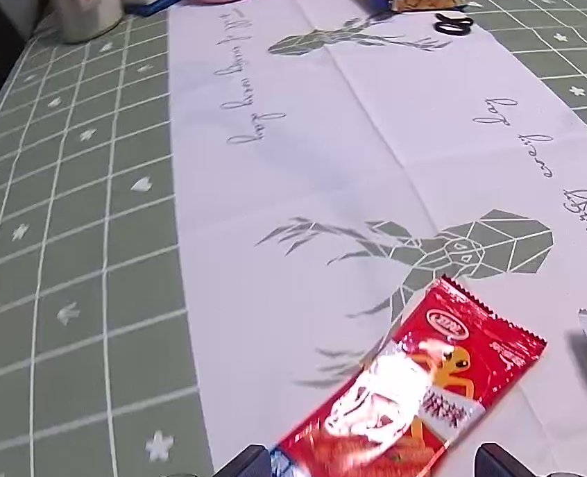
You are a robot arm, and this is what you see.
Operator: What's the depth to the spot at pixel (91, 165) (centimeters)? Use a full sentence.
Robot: Measured from the camera, the spot at pixel (91, 165) is 37.9 cm away.
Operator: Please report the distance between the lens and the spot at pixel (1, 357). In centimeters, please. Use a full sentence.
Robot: The depth of the spot at pixel (1, 357) is 27.0 cm.
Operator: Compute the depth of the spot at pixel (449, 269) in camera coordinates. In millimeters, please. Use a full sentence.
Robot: In camera coordinates, the spot at pixel (449, 269) has a depth of 261 mm.
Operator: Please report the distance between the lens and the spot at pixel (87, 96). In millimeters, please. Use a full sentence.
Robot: Along the camera's viewing axis, the spot at pixel (87, 96) is 465 mm out.
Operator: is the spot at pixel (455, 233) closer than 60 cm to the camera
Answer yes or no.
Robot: yes
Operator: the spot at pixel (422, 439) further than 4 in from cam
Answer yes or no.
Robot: yes
